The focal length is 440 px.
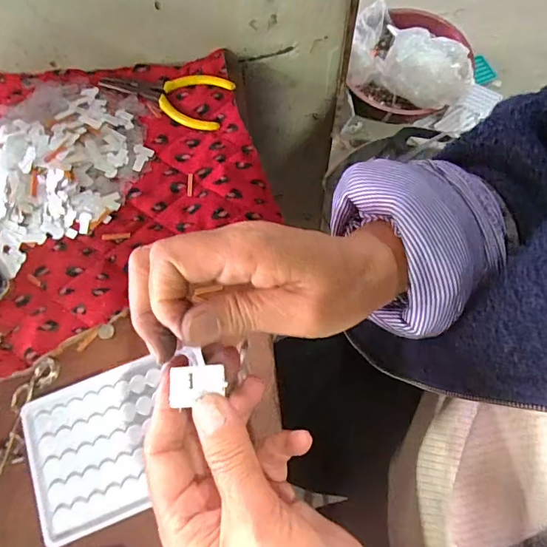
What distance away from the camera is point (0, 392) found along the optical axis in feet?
1.050

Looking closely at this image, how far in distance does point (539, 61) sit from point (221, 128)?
4.974ft

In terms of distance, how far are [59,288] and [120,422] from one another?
0.375ft

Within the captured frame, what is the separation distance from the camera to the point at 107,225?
36.1 centimetres

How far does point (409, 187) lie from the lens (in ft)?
0.872

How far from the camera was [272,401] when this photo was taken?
1.025 feet

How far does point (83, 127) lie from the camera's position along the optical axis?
38.6cm

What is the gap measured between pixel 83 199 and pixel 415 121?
1.120m

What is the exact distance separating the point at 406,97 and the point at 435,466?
1146mm

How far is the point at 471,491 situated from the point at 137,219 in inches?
12.25

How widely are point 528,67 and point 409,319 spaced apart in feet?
5.082

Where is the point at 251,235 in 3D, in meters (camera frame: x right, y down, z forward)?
(-0.010, -0.018, 0.206)

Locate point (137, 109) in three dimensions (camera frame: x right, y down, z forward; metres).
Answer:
(-0.124, -0.149, 0.401)

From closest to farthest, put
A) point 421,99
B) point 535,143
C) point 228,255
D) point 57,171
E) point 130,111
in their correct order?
1. point 228,255
2. point 535,143
3. point 57,171
4. point 130,111
5. point 421,99

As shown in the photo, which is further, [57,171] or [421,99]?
[421,99]

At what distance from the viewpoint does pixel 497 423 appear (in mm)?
270

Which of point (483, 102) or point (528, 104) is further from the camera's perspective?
point (483, 102)

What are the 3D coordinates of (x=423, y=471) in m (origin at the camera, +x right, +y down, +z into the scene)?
(0.120, 0.158, 0.351)

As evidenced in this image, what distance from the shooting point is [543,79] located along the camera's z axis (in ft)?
4.818

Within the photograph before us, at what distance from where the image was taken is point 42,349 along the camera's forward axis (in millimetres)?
324

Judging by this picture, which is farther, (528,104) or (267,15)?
(267,15)

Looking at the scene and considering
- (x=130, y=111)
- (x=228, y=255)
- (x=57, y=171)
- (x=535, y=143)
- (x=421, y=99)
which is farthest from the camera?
(x=421, y=99)

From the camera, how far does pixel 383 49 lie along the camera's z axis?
1342 mm
